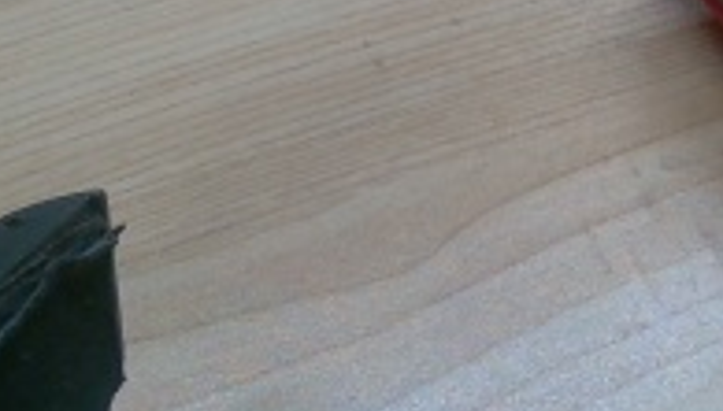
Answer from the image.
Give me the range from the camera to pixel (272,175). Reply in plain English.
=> Pixel (272,175) sits 6.0 in from the camera.
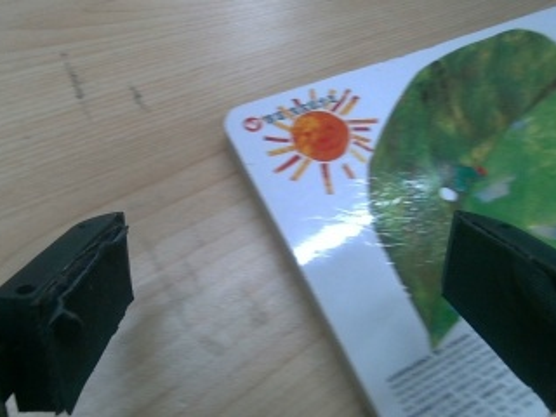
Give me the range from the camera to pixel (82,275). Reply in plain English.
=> Pixel (82,275) sits 2.7 in from the camera.
